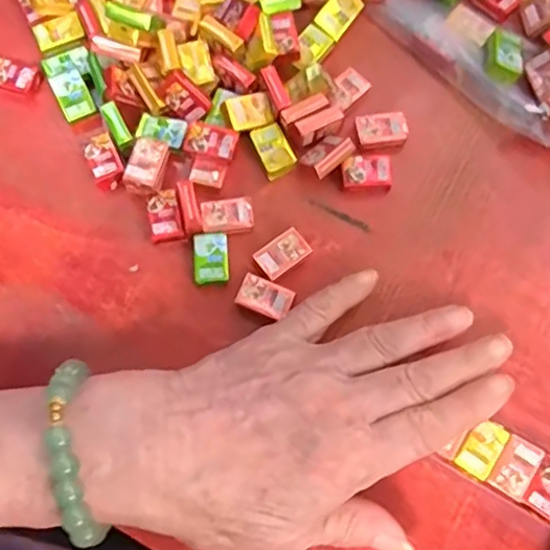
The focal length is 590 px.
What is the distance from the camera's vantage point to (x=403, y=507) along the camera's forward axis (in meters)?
0.267

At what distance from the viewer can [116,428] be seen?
0.208m

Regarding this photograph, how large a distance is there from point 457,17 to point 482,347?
0.609 ft

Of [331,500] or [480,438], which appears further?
[480,438]

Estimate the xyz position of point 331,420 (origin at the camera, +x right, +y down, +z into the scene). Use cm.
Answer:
(2.2, 5.6, 22.8)

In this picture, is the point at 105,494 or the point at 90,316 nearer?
the point at 105,494

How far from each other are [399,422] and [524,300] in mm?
102

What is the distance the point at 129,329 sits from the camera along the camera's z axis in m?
0.289

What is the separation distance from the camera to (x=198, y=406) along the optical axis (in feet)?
0.722

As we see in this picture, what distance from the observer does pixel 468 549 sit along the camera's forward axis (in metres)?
0.262

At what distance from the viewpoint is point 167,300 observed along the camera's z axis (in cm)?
29.1

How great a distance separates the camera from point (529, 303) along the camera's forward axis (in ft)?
0.967

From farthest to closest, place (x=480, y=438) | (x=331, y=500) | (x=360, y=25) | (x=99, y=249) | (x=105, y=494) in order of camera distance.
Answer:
(x=360, y=25) > (x=99, y=249) > (x=480, y=438) > (x=331, y=500) > (x=105, y=494)

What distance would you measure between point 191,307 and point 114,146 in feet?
0.307

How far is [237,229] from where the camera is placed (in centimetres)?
29.7

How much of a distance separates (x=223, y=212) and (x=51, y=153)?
0.323 ft

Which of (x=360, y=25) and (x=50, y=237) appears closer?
(x=50, y=237)

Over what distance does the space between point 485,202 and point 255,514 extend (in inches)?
7.77

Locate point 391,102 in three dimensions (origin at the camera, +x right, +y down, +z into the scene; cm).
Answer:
(6.2, -9.2, 32.4)

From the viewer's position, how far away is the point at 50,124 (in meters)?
0.317

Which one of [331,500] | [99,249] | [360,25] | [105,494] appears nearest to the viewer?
[105,494]

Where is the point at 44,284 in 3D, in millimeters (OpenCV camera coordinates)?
(-114, 5, 290)
